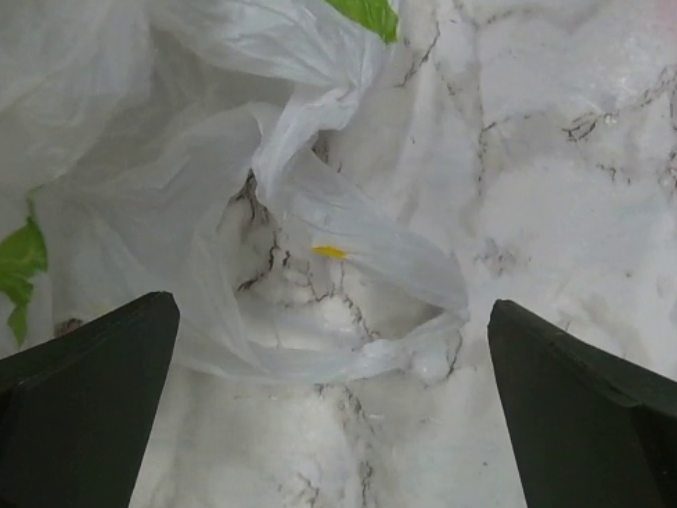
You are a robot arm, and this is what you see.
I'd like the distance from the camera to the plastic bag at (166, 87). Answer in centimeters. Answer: Maybe 21.2 centimeters.
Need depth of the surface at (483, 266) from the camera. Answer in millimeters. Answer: It's roughly 226 millimeters from the lens.
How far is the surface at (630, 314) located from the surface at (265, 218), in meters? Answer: Around 0.158 meters.
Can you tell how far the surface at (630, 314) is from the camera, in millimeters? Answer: 219 millimeters or so.
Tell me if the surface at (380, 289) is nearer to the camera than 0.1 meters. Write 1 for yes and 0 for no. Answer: 0
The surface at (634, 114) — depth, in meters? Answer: Somewhere near 0.210 meters.
